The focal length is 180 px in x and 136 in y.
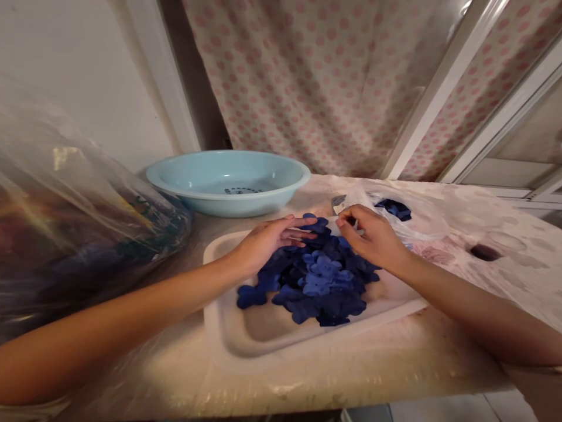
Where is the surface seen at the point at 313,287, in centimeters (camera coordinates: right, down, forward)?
(4.7, 14.4, 25.4)

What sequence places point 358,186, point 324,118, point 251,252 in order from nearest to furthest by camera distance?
1. point 251,252
2. point 358,186
3. point 324,118

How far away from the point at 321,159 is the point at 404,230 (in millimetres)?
604

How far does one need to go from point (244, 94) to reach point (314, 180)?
0.44m

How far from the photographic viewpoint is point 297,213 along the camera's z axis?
471 millimetres

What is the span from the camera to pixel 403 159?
647 millimetres

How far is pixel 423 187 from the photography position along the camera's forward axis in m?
0.65

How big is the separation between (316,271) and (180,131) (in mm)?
719

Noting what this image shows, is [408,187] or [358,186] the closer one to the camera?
[358,186]

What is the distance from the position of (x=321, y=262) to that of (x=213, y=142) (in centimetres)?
79.4

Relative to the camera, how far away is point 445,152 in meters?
0.74

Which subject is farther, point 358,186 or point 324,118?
point 324,118

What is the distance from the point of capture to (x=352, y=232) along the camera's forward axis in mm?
221

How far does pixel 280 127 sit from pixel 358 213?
65.0 cm

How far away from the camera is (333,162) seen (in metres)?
0.83

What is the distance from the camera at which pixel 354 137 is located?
0.70 meters

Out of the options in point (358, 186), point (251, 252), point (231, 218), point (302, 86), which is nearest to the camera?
point (251, 252)

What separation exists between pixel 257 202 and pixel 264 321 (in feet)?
0.83

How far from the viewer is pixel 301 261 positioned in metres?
0.28

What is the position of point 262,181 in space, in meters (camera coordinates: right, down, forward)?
(-0.059, -0.131, 0.635)

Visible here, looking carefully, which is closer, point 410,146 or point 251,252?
point 251,252

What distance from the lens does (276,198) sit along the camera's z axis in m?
0.41

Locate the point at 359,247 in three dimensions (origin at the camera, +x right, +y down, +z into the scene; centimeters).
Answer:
(9.7, 5.9, 21.4)
